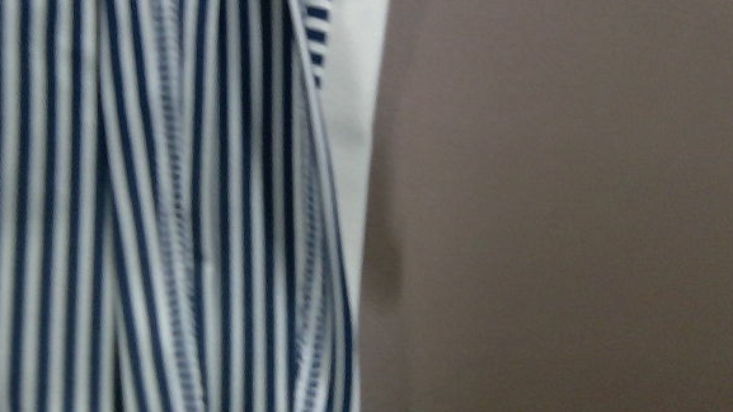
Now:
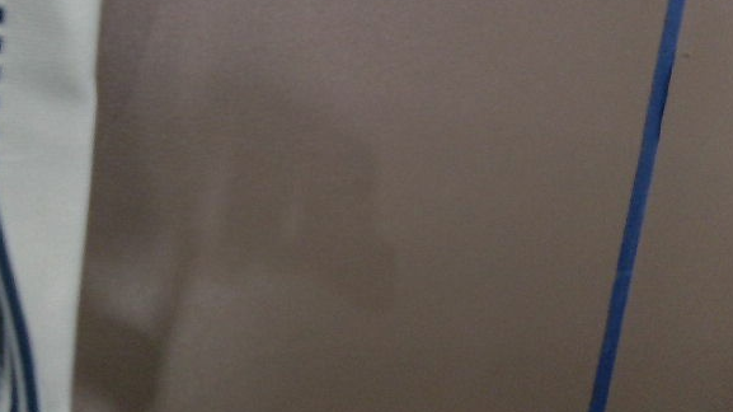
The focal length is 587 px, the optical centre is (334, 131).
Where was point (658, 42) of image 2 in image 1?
out of view
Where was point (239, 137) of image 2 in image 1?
[460, 175]
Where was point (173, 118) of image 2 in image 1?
[416, 160]
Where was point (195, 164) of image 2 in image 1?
[430, 195]
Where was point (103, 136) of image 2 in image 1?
[370, 172]
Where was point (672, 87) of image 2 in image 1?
out of view
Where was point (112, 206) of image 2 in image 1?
[375, 226]
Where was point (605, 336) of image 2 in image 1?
out of view
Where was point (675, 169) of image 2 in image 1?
out of view
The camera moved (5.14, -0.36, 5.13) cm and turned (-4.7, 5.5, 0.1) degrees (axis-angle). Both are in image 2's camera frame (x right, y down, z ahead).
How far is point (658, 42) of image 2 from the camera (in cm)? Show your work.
Same point in image 1: out of view, so can't triangulate
Estimated depth ≈ 23.8 cm
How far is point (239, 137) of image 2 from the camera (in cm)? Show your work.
Same point in image 1: (460, 175)
Lens distortion: small
Without the rotation = (460, 175) rotated by (4.7, -5.5, -0.1) degrees = (402, 126)
Shift in x = 402 - 239 = 163 px
Pixels from centre = 402 - 334 = 68 px
Depth = (focal length × move right - pixels from centre × move ahead) / shift = (587 × 5.14 - 68 × 5.13) / 163 = (3017.18 - 348.84) / 163 = 2668.34 / 163 = 16.4 cm
